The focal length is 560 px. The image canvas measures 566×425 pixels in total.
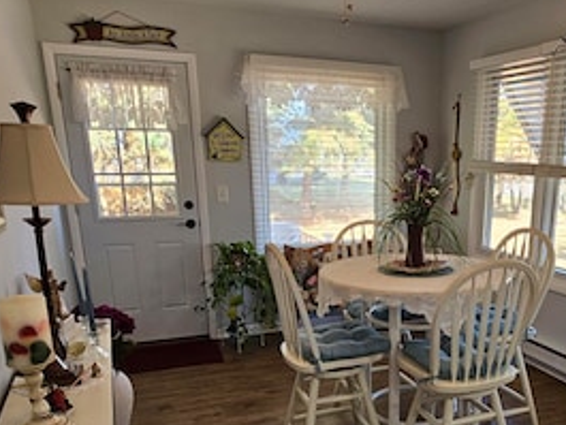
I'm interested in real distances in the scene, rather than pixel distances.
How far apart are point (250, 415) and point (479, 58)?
298 cm

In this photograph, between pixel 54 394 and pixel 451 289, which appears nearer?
pixel 54 394

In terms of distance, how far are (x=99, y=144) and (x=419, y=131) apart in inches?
96.2

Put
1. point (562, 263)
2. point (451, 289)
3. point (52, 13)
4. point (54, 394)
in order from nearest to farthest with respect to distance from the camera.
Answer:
point (54, 394) → point (451, 289) → point (562, 263) → point (52, 13)

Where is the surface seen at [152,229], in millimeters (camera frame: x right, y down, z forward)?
(-913, 179, 4414)

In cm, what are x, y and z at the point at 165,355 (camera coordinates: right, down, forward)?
(-83, 108, 417)

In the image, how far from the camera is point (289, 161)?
4.55 meters

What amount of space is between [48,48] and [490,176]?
3082 millimetres

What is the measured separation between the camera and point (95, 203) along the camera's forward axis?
4357 mm

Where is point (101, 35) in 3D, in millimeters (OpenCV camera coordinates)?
(-1125, -1089, 4284)

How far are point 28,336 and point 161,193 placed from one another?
2.98 metres

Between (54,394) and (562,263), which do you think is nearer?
(54,394)

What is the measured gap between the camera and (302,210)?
461 cm

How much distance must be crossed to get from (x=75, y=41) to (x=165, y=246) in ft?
4.67

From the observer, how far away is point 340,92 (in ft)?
15.0

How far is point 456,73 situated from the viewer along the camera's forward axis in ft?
15.0

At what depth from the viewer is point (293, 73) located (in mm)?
4452

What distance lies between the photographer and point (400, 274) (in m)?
2.50

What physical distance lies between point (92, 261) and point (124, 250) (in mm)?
228

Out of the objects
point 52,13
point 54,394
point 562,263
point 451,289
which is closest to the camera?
point 54,394

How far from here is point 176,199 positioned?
4.45m

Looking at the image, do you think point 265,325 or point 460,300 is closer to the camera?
point 460,300

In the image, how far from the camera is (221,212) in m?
4.50
